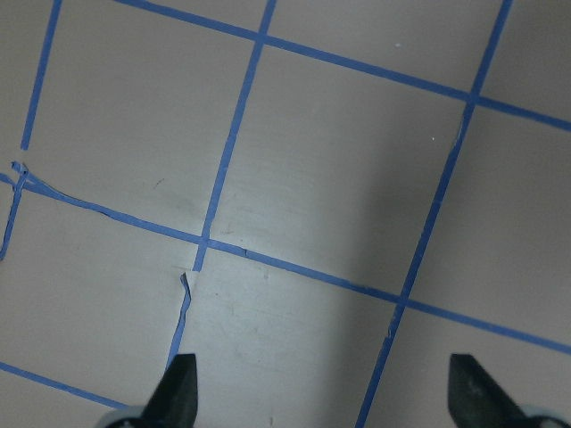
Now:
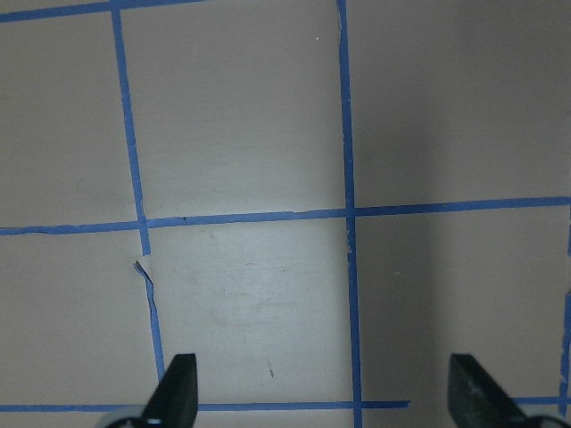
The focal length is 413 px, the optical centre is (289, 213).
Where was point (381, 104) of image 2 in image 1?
[466, 216]
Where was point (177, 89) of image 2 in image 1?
[287, 133]
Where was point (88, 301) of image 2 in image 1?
[122, 293]
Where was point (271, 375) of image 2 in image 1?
[269, 423]
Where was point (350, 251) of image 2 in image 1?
[389, 335]
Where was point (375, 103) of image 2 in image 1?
[461, 213]
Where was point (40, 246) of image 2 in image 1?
[97, 226]
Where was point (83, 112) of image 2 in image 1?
[190, 120]
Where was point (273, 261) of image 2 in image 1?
[313, 320]
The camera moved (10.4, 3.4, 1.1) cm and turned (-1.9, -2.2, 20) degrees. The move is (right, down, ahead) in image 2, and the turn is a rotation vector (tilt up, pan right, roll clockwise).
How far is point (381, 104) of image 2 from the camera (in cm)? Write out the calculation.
In image 1: (466, 216)
Lens distortion: small
Without the rotation = (466, 216) rotated by (1.9, 2.2, -20) degrees = (473, 138)
Shift in x = 473 - 381 = 92 px
Pixels from centre = 473 - 289 = 184 px
Depth = (focal length * move right - pixels from centre * move ahead) / shift = (413 * 10.4 - 184 * 1.1) / 92 = (4295.2 - 202.4) / 92 = 4092.8 / 92 = 44.5 cm
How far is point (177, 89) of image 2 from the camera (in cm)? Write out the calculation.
In image 1: (287, 133)
Lens distortion: small
Without the rotation = (287, 133) rotated by (1.9, 2.2, -20) degrees = (273, 122)
Shift in x = 273 - 177 = 96 px
Pixels from centre = 273 - 289 = -16 px
Depth = (focal length * move right - pixels from centre * move ahead) / shift = (413 * 10.4 - (-16) * 1.1) / 96 = (4295.2 - (-17.6)) / 96 = 4312.8 / 96 = 44.9 cm
